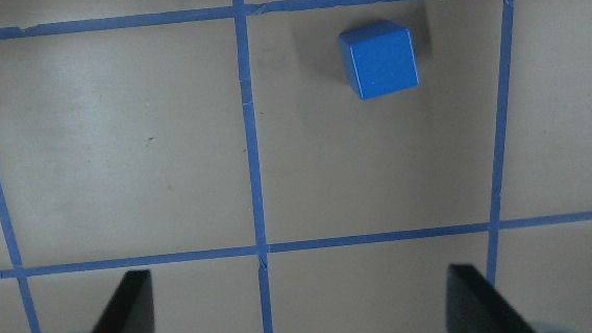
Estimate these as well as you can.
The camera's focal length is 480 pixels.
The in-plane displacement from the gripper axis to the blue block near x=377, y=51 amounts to 8.0 cm to the right and 7.3 cm up.
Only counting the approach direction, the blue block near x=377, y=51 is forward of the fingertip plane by 23.3 cm.
